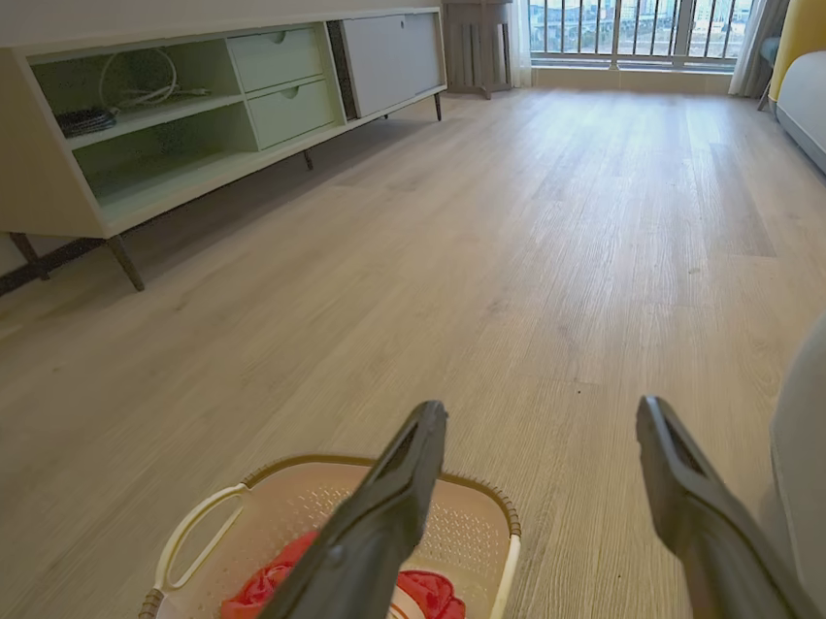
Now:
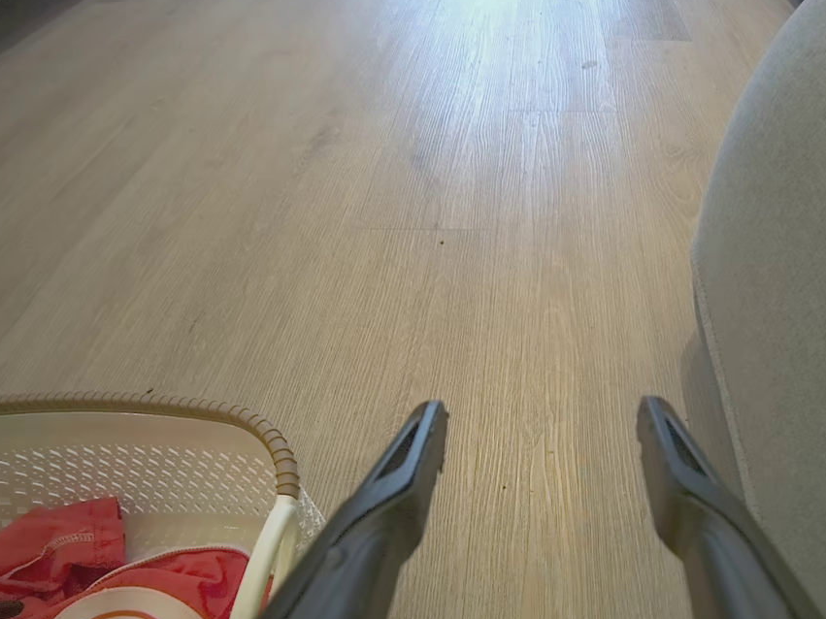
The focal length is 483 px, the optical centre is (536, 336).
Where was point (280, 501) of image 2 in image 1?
[513, 530]
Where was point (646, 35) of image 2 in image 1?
[741, 251]
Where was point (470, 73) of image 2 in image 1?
[602, 268]
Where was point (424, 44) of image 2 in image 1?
[569, 243]
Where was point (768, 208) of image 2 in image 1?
[813, 403]
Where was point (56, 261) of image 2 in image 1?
[314, 366]
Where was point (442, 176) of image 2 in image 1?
[580, 343]
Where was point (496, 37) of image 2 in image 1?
[623, 243]
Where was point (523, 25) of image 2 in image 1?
[644, 235]
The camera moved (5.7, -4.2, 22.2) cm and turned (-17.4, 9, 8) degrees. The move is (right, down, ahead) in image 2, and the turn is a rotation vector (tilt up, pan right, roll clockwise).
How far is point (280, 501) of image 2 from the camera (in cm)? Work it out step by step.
Same point in image 1: (513, 530)
Lens distortion: small
Without the rotation = (513, 530) rotated by (17.4, -9, -8) degrees = (456, 382)
Shift in x = 456 - 280 = 176 px
Pixels from centre = 456 - 536 = -80 px
Depth = (focal length × move right - pixels from centre × move ahead) / shift = (483 × 5.7 - (-80) × 22.2) / 176 = (2753.1 - (-1776)) / 176 = 4529.1 / 176 = 25.7 cm
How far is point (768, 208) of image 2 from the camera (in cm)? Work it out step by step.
Same point in image 1: (813, 403)
Lens distortion: small
Without the rotation = (813, 403) rotated by (17.4, -9, -8) degrees = (719, 224)
Shift in x = 719 - 768 = -49 px
Pixels from centre = 719 - 536 = 183 px
Depth = (focal length × move right - pixels from centre × move ahead) / shift = (483 × 5.7 - 183 × 22.2) / (-49) = (2753.1 - 4062.6) / (-49) = -1309.5 / (-49) = 26.7 cm
